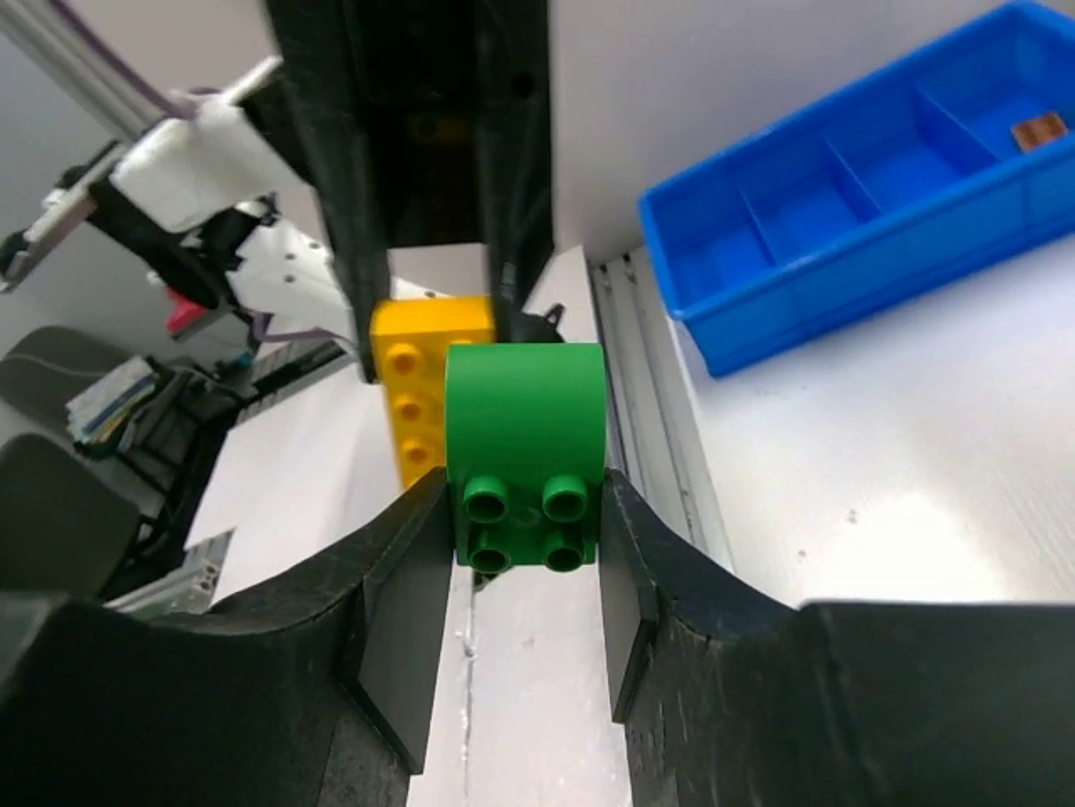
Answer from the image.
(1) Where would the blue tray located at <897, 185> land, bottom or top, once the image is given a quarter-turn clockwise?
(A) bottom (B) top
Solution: (A) bottom
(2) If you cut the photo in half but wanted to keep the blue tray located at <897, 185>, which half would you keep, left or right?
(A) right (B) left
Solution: (A) right
